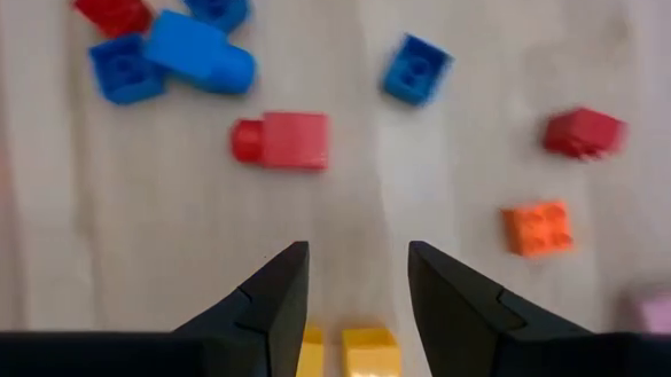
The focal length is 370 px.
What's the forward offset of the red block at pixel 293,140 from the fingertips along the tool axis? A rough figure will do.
about 4 inches
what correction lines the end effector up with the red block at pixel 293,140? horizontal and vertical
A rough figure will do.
left 1 inch and up 0 inches
